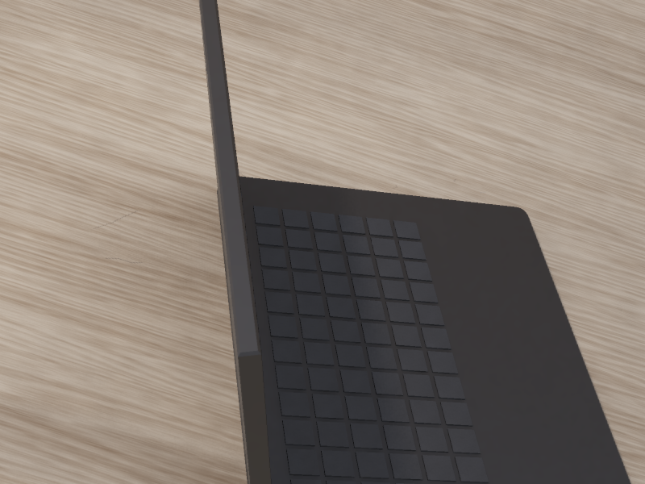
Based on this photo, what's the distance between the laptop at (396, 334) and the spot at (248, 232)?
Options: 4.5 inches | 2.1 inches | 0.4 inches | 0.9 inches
4.5 inches
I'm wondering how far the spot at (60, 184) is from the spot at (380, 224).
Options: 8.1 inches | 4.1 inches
8.1 inches
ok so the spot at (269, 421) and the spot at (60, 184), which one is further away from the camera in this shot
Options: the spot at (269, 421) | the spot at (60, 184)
the spot at (60, 184)
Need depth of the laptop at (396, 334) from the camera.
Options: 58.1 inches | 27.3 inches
27.3 inches
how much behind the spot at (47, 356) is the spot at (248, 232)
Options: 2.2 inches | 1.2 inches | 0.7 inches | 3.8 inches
3.8 inches
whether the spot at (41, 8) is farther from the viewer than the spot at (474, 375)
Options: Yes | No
Yes
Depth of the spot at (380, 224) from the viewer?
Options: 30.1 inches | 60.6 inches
30.1 inches
